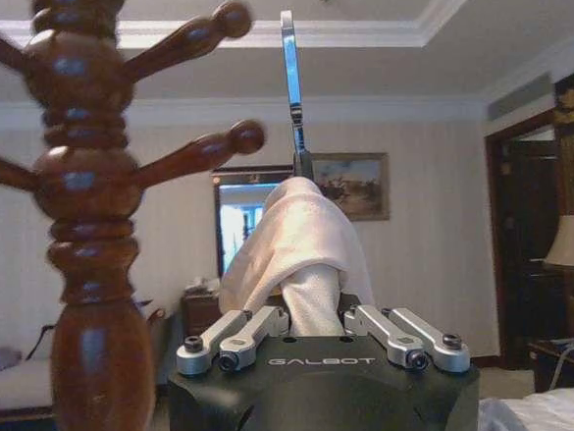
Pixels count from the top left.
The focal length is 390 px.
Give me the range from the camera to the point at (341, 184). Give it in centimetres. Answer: Maybe 346.1 cm.
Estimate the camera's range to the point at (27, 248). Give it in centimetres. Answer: The point at (27, 248) sits about 320.5 cm away.
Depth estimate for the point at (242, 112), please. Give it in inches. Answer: Roughly 134.2 in.
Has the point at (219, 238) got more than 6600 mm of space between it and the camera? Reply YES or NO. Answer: NO
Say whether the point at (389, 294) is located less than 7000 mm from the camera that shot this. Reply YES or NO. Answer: YES
